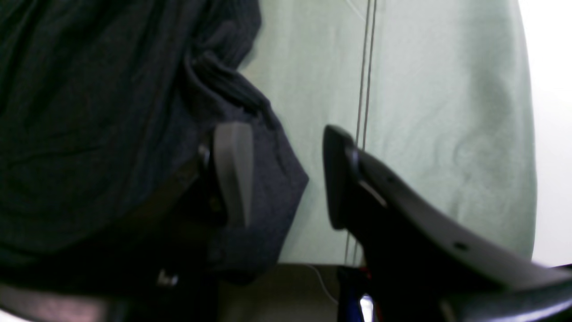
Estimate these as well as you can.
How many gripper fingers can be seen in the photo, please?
There are two gripper fingers.

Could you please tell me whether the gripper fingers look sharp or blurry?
Blurry

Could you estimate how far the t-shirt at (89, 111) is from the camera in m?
0.228 m

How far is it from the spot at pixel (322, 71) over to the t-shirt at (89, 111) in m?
0.225 m

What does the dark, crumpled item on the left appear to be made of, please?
Fabric

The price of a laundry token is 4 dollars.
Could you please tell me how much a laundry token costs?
4 dollars

